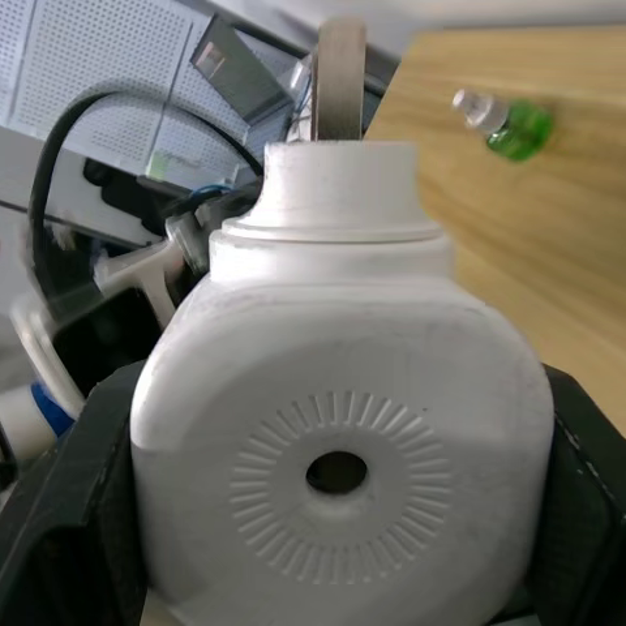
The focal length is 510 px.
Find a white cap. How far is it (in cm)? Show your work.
Pixel: (487, 114)
Endpoints: (454, 99), (505, 122)
Size in pixels = √((505 - 454)² + (122 - 99)²) = 56 px
Actual size ≈ 4.4 cm
Depth = focal length × actual size / size in pixels = 510 × 4.4 / 56 = 40.1 cm
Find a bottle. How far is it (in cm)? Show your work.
Pixel: (515, 127)
Endpoints: (454, 97), (545, 143)
Size in pixels = √((545 - 454)² + (143 - 97)²) = 102 px
Actual size ≈ 8.2 cm
Depth = focal length × actual size / size in pixels = 510 × 8.2 / 102 = 41.0 cm
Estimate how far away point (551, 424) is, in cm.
6.9
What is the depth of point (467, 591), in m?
0.072
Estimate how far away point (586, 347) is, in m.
0.330
